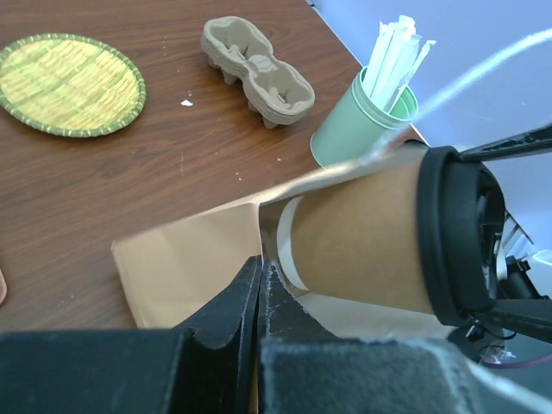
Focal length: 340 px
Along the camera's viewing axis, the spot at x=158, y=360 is 3.2 centimetres out.
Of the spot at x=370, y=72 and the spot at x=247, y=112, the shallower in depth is the spot at x=370, y=72.
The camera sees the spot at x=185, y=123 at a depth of 51.8 centimetres.
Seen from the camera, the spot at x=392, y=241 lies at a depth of 14.5 centimetres.
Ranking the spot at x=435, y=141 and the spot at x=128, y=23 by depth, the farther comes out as the spot at x=435, y=141.
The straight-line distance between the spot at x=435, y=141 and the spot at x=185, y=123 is 59.2 centimetres.
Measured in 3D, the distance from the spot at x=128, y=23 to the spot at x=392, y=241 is 61.6 centimetres.
